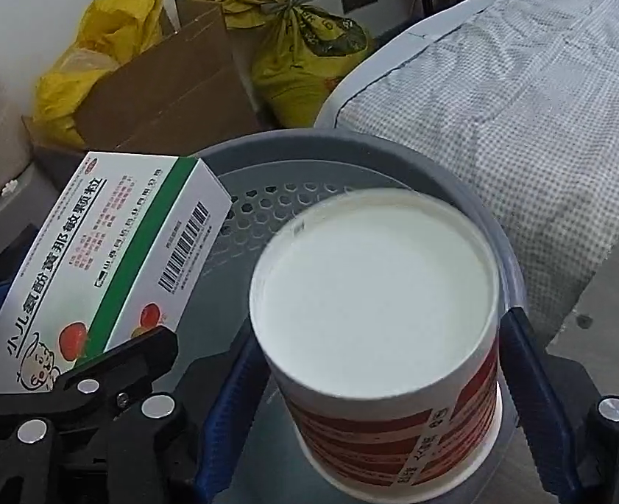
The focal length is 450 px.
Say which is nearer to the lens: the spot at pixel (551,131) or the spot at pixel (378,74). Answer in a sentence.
It looks like the spot at pixel (551,131) is nearer.
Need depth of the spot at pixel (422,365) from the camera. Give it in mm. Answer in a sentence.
I'd estimate 78 millimeters.
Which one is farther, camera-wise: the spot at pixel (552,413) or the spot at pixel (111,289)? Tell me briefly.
Looks like the spot at pixel (111,289).
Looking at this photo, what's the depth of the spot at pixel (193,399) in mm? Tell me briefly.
Somewhere near 85 millimeters.
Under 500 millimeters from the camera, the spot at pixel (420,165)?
yes
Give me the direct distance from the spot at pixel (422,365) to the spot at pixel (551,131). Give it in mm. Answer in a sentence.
I get 402 millimeters.
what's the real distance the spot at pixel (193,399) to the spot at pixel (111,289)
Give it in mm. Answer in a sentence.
That's roughly 82 millimeters.
